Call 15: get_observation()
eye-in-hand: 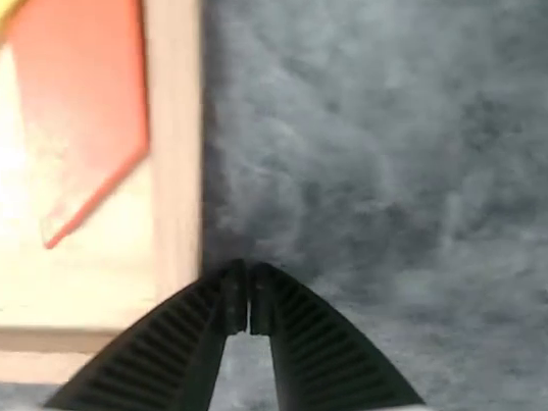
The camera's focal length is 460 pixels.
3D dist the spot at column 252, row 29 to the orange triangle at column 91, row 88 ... 1.5 inches.
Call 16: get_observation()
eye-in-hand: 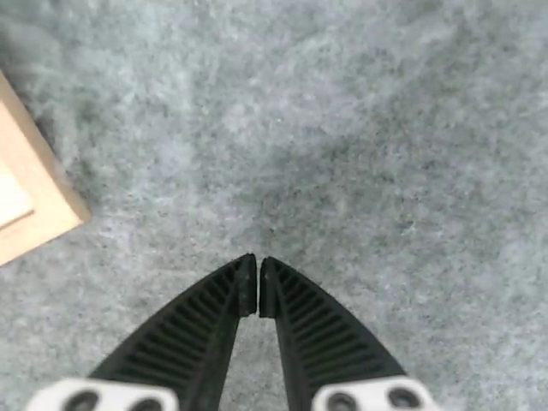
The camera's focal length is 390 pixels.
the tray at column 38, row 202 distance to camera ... 4.7 inches.
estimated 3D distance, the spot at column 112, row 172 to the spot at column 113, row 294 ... 1.7 inches.
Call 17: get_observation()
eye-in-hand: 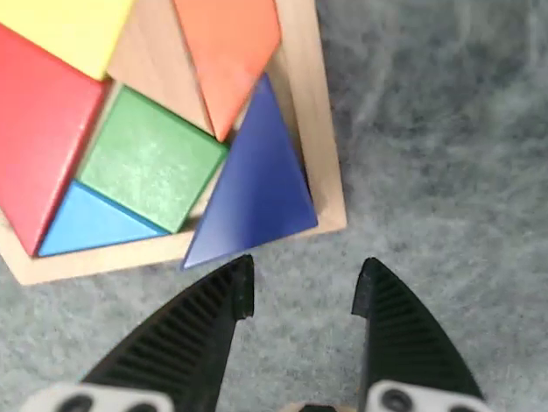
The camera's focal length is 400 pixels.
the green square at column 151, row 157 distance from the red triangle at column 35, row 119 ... 1.4 inches.
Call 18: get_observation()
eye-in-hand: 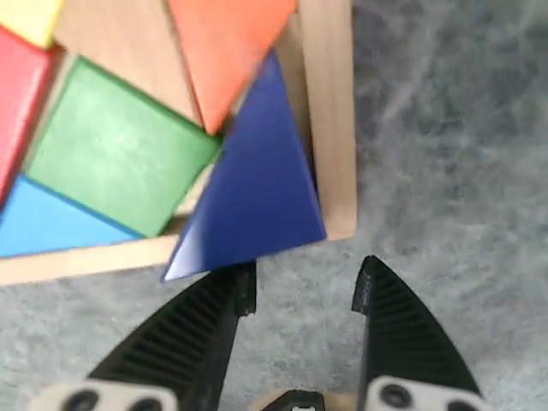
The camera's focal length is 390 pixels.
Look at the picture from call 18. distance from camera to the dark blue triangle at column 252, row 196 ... 4.0 inches.
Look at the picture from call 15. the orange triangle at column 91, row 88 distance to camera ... 4.0 inches.
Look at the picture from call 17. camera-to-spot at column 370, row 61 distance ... 4.8 inches.
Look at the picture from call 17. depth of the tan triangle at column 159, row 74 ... 4.5 inches.
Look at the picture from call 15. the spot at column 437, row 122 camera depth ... 4.5 inches.
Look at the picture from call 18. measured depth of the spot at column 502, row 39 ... 3.7 inches.
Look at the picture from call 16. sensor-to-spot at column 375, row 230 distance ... 5.3 inches.
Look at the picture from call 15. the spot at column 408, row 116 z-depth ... 4.4 inches.
